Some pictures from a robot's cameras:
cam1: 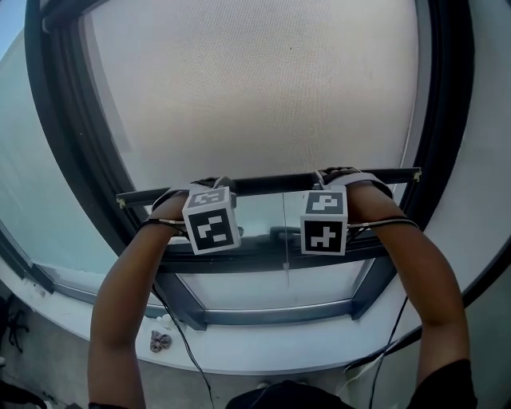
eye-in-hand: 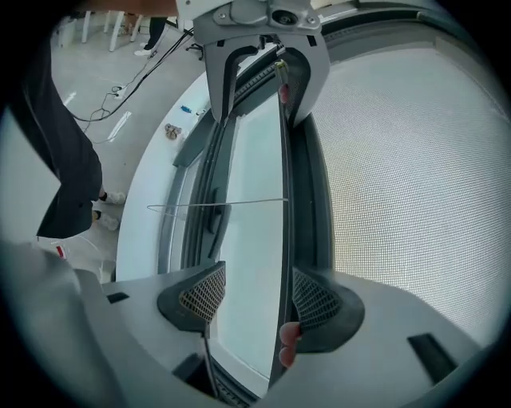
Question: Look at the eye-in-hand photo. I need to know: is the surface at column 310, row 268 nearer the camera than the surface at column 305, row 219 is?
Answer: yes

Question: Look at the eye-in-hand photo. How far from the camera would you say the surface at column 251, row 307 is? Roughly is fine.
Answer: approx. 19cm

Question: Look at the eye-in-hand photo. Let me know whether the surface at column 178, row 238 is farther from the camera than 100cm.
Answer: no

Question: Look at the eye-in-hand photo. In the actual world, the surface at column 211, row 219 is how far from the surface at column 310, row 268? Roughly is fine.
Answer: approx. 26cm

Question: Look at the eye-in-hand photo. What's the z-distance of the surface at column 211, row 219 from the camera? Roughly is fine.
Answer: approx. 28cm

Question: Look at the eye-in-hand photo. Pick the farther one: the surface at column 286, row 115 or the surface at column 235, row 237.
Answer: the surface at column 235, row 237

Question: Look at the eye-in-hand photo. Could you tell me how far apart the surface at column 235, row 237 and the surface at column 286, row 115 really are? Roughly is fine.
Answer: approx. 24cm

